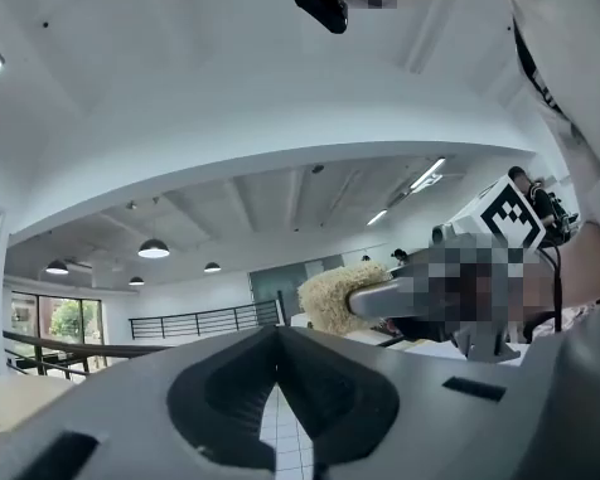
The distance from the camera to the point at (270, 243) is 6.84 meters.
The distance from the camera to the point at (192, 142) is 1.21 meters.
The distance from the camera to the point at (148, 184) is 1.14 meters.
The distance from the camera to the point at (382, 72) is 1.76 meters.
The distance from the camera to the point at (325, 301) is 0.17 meters.
